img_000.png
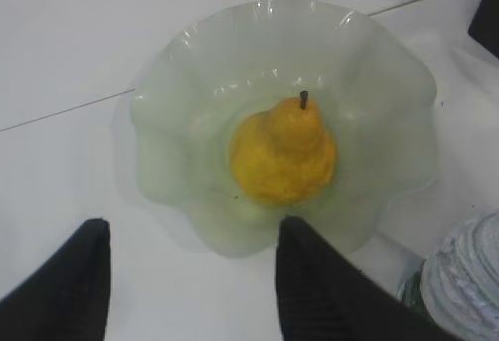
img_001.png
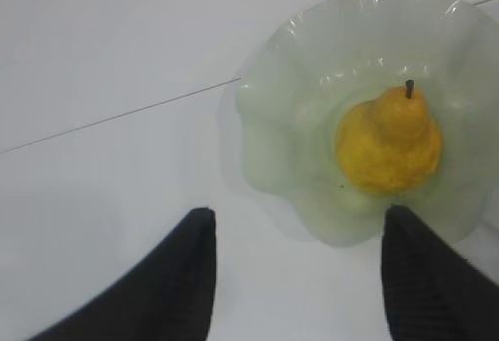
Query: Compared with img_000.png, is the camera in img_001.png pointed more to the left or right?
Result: left
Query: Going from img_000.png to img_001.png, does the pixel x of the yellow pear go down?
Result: no
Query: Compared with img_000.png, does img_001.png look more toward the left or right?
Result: left
